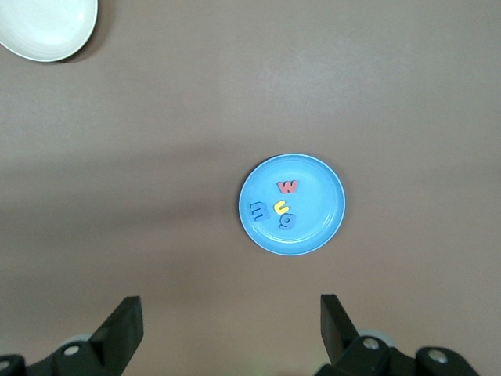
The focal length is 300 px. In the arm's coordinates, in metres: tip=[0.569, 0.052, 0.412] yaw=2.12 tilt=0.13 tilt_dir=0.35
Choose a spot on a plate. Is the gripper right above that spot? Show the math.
Plate: pixel (293, 201)
Where the gripper would land: (249, 167)
Error right in the image ~ 0.082 m
Error up in the image ~ -0.065 m
Image right, in the arm's axes = (cos(yaw), sin(yaw)) = (cos(2.12), sin(2.12)) = (-0.522, 0.853)
Image up, in the arm's axes = (-sin(yaw), cos(yaw)) = (-0.853, -0.522)
Move = error right * image right + error up * image up = 0.082 * (-0.522, 0.853) + (-0.065) * (-0.853, -0.522) = (0.013, 0.104) m
Goal = tip + move = (0.569, 0.052) + (0.013, 0.104) = (0.582, 0.156) m
Length of the move = sqrt(0.013**2 + 0.104**2) = 0.105 m
Lined up (within 0.02 m)? 0.105 >= 0.02, so no
